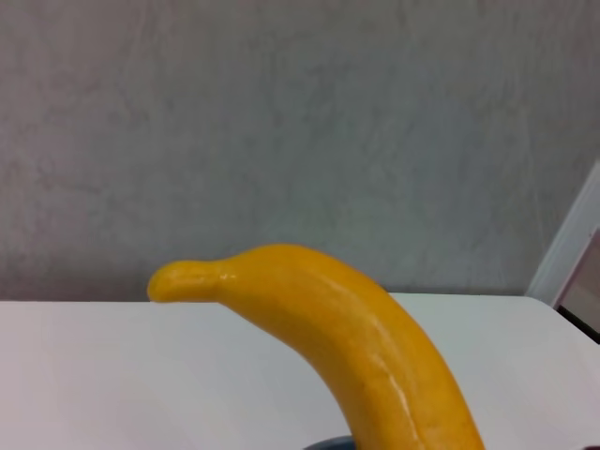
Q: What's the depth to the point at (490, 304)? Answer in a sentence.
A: The point at (490, 304) sits 28.8 inches from the camera.
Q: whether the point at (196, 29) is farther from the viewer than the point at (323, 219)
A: No.
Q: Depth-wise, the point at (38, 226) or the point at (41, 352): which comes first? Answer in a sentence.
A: Looking at the point at (38, 226) and the point at (41, 352), the camera sits closer to the point at (41, 352).
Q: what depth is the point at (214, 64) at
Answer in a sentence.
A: The point at (214, 64) is at a depth of 19.6 inches.
